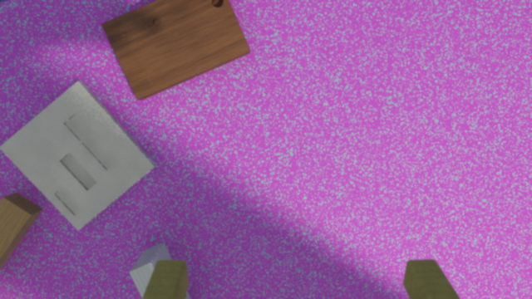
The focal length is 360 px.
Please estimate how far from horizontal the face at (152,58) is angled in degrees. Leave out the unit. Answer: 0
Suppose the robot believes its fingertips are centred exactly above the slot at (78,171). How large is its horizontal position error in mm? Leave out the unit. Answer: 194
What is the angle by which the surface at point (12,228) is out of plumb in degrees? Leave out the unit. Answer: 90
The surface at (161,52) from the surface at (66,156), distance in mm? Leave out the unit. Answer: 154
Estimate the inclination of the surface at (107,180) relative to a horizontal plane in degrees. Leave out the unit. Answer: 0
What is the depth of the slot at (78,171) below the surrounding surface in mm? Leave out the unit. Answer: 5
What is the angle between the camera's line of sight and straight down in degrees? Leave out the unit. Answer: 7
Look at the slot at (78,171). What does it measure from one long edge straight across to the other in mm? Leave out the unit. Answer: 15
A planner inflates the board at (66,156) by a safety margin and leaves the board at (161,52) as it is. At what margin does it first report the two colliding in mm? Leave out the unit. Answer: 35
